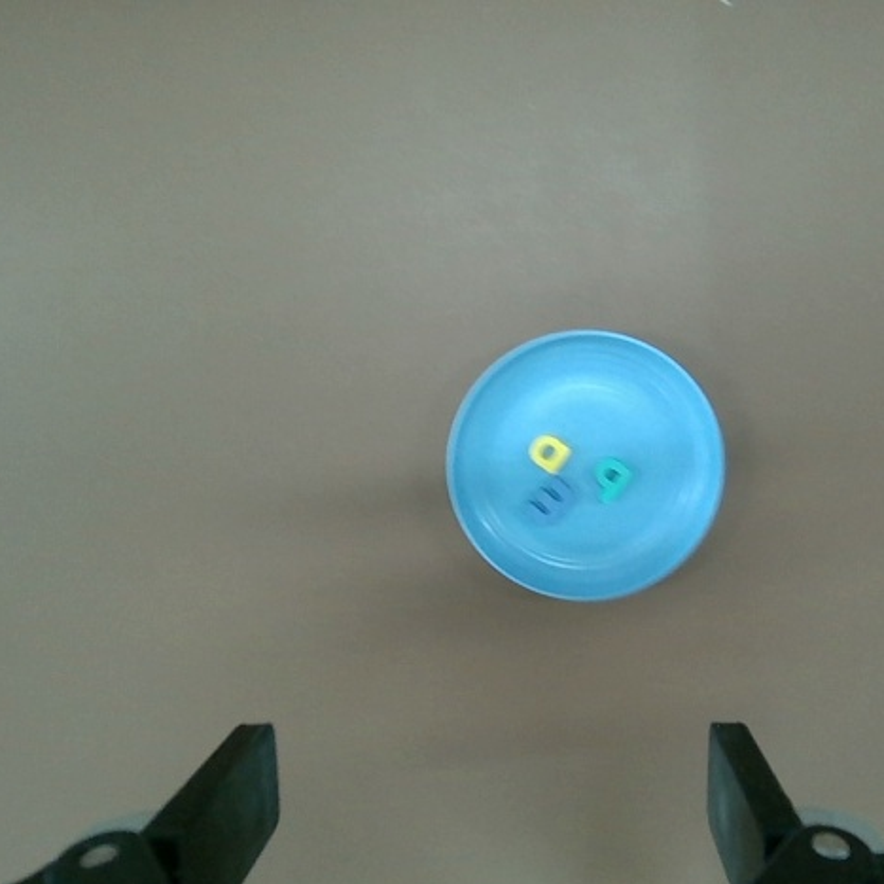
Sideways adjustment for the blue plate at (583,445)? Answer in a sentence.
Measured left/right from the fingertips, the blue plate at (583,445) sits 41 mm to the right.
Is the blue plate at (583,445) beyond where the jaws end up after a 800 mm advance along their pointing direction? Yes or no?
No
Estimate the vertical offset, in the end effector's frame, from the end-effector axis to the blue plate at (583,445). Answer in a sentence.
The up/down offset of the blue plate at (583,445) from the tool axis, in the gripper frame, is 41 mm up.
